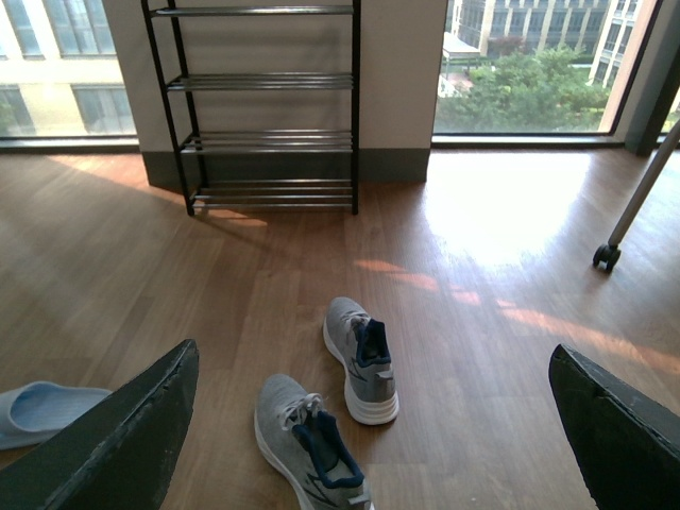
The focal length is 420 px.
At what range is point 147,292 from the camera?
92.0cm

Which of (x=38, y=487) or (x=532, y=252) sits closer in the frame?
(x=38, y=487)

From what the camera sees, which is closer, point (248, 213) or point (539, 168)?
point (248, 213)

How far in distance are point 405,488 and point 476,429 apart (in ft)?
0.490

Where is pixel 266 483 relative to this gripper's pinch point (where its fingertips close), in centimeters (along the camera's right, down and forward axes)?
(-11.1, 29.0, 48.7)

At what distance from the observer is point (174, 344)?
792mm

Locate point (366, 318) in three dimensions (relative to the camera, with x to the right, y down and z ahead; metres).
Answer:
(0.042, 0.095, 0.694)

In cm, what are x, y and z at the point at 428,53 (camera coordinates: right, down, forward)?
(25.1, -58.6, 119.3)

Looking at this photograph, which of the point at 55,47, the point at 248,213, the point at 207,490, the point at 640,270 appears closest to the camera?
the point at 207,490

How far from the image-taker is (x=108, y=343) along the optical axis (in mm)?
794

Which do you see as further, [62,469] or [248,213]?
[248,213]

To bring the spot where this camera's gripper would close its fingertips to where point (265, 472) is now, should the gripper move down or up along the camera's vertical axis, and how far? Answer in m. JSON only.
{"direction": "down", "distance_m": 0.279}

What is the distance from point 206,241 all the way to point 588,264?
3.135 feet

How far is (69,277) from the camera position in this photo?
0.964m

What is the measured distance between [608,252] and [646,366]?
327 millimetres

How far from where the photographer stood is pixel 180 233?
1139 mm

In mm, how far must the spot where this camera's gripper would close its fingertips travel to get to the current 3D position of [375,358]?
549

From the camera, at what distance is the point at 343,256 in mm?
1041

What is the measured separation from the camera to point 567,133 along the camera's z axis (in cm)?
170.7

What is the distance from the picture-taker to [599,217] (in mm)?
1233

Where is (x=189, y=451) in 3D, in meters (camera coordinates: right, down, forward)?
(-0.223, 0.282, 0.621)

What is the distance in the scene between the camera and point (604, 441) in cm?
8.1

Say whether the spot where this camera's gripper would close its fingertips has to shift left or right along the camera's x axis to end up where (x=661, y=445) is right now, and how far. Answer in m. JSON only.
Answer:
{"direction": "right", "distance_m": 0.044}

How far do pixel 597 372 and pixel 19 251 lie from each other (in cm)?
129.8

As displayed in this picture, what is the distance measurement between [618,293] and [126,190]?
1414 millimetres

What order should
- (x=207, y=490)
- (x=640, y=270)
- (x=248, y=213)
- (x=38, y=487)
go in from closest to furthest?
(x=38, y=487) → (x=207, y=490) → (x=640, y=270) → (x=248, y=213)

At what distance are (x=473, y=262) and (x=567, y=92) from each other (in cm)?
105.3
